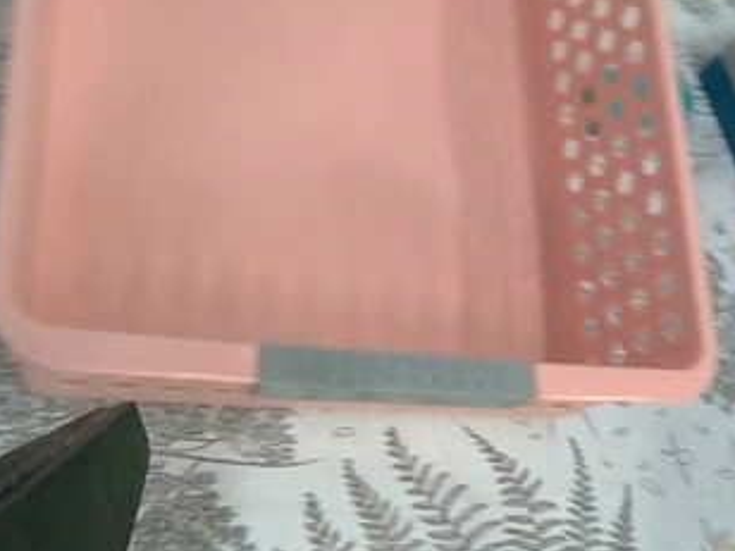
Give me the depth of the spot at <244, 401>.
Around 0.339 metres.
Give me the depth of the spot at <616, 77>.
Around 0.381 metres.
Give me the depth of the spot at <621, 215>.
Around 0.361 metres.
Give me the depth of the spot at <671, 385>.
Around 0.303 metres.
